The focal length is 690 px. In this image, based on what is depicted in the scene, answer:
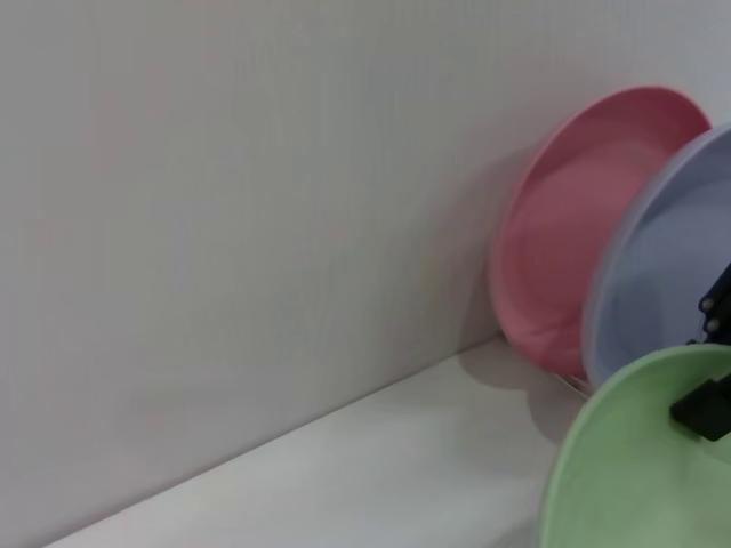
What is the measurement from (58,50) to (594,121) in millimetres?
296

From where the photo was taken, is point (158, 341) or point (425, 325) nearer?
point (158, 341)

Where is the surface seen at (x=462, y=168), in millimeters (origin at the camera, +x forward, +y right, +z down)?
(468, 70, -73)

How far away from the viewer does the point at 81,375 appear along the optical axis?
15.84 inches

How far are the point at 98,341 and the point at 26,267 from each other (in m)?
0.06

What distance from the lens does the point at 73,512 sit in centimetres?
45.5

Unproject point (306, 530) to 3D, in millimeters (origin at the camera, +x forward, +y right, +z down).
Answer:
(440, -32, 160)

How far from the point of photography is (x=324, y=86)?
381 mm

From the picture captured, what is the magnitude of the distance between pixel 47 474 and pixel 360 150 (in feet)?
0.90

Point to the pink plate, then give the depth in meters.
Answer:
[571, 240], 0.475 meters

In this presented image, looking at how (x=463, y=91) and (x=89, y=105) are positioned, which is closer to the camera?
(x=89, y=105)

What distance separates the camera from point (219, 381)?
45.8 cm

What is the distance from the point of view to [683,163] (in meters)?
0.35

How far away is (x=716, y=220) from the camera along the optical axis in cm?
41.2

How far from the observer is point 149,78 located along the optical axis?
0.33 m

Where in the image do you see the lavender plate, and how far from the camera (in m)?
[663, 263], 0.412 m

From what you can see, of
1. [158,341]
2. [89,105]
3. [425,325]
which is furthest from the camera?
[425,325]

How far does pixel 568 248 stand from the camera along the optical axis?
18.77 inches

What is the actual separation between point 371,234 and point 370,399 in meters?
0.15
